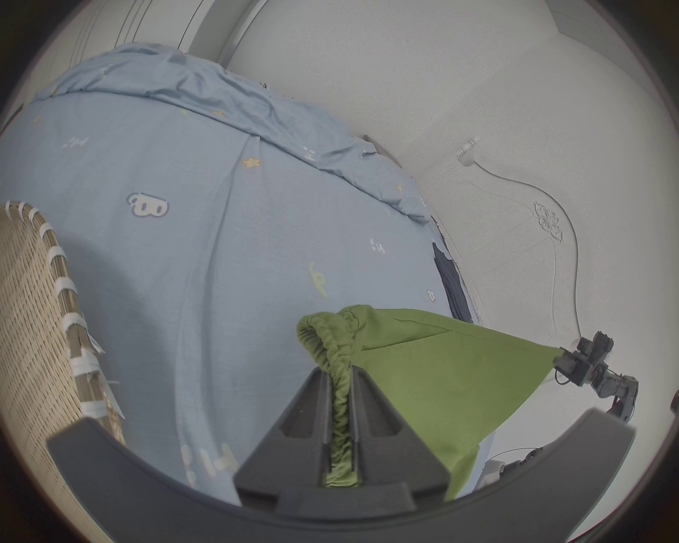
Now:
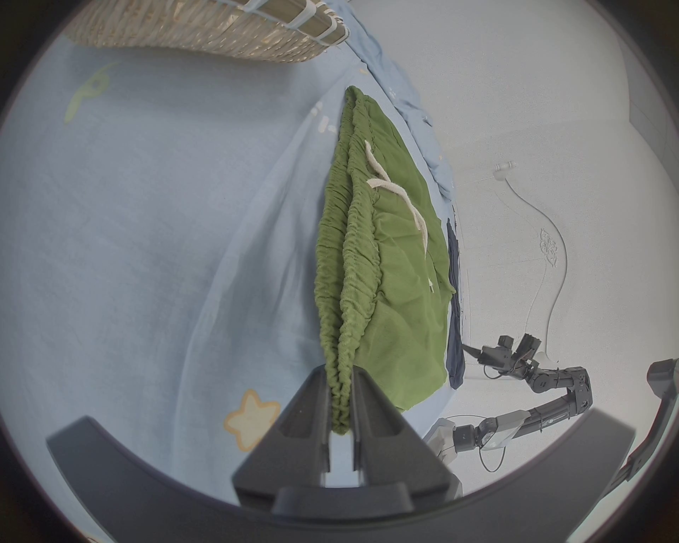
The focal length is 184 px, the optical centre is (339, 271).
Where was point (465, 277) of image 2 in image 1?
[475, 291]
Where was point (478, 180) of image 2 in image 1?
[447, 175]
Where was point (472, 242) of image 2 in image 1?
[468, 249]
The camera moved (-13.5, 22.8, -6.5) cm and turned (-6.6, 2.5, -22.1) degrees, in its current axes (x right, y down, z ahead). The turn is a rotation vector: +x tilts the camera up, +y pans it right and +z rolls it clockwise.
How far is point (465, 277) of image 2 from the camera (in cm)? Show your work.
In image 1: (475, 291)
Lens distortion: too large to triangulate
Depth by eye ≈ 93.8 cm
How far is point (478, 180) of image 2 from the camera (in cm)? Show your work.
In image 1: (447, 175)
Lens distortion: too large to triangulate
Depth by eye ≈ 106.1 cm
